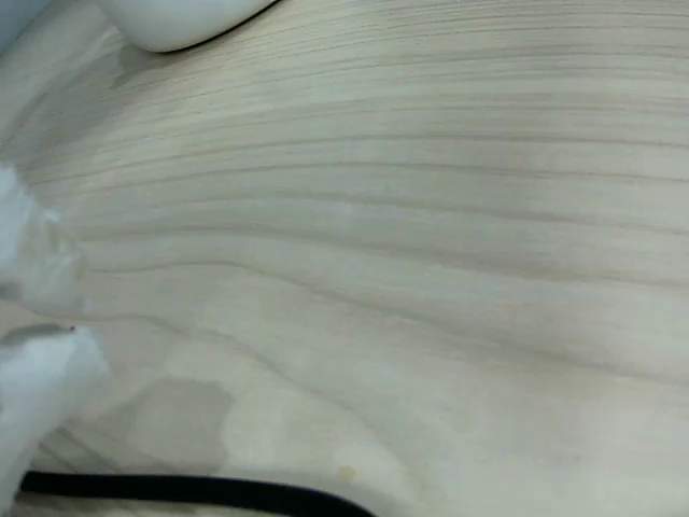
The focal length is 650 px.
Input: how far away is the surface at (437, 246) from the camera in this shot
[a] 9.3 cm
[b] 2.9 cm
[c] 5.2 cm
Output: a
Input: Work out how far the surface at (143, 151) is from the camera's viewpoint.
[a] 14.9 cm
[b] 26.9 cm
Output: a
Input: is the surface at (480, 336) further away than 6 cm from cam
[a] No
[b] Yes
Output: b
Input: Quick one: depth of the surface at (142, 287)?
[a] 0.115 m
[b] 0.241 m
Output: a
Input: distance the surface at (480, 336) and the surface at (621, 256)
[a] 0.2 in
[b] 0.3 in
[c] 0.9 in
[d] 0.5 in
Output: c
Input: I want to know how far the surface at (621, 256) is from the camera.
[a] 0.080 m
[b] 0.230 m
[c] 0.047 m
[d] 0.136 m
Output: a
